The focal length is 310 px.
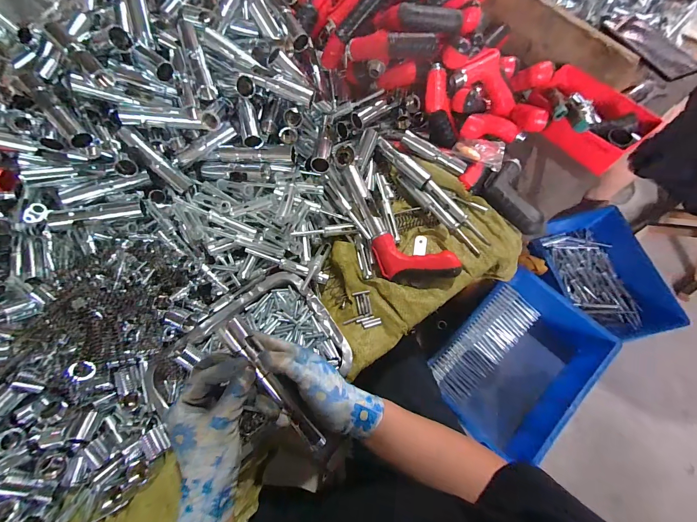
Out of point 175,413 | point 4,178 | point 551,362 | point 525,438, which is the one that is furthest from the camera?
point 551,362

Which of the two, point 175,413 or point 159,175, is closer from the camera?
point 175,413

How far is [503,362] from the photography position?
0.863m

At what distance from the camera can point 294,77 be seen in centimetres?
48.0

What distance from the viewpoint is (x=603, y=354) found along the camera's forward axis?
771mm

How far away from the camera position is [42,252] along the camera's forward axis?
1.498 ft

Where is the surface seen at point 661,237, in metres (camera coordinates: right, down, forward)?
(1.174, -0.089, 1.170)

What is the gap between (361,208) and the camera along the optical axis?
49.7cm

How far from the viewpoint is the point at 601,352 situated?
30.46 inches

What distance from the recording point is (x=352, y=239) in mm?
514

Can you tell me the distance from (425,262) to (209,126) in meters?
0.368

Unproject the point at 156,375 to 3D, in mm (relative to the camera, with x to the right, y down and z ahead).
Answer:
(-267, 159, 434)

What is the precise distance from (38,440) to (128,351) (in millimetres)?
142

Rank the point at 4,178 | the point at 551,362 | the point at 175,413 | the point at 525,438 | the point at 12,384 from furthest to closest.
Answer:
the point at 551,362 → the point at 525,438 → the point at 4,178 → the point at 12,384 → the point at 175,413

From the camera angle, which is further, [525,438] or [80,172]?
[525,438]

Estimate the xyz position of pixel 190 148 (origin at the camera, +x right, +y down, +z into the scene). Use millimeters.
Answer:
(-263, -187, 519)

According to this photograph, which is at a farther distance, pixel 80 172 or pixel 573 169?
pixel 573 169

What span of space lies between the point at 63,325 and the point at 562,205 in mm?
779

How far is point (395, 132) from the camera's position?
1.866 ft

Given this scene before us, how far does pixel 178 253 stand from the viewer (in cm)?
45.8

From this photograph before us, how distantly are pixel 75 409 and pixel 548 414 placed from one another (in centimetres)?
94.6

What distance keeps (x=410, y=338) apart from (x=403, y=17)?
21.55 inches

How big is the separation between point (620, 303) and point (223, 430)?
1224 mm
